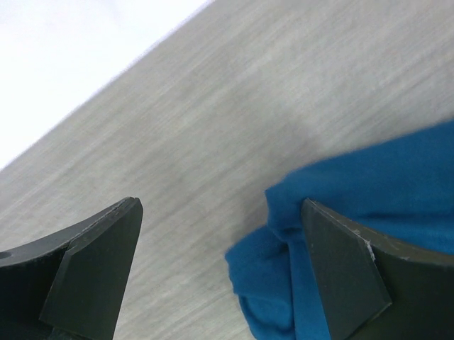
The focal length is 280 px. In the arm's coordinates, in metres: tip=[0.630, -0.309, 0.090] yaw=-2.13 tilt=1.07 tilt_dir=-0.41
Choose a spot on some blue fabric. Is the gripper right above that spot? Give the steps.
Blue fabric: at (393, 185)
Where the gripper would land: (243, 210)
Offset right in the image ~ 0.097 m
Offset up in the image ~ 0.012 m
Image right, in the arm's axes = (cos(yaw), sin(yaw)) = (cos(-2.13), sin(-2.13)) = (-0.531, -0.848)
Image up, in the arm's axes = (-sin(yaw), cos(yaw)) = (0.848, -0.531)
Move = offset right * image right + offset up * image up = 0.097 * (-0.531, -0.848) + 0.012 * (0.848, -0.531) = (-0.041, -0.089) m
Goal = tip + move = (0.630, -0.309) + (-0.041, -0.089) = (0.589, -0.398) m
Distance to move = sqrt((-0.041)**2 + (-0.089)**2) = 0.098 m
Lined up (within 0.02 m)? 0.098 >= 0.02, so no
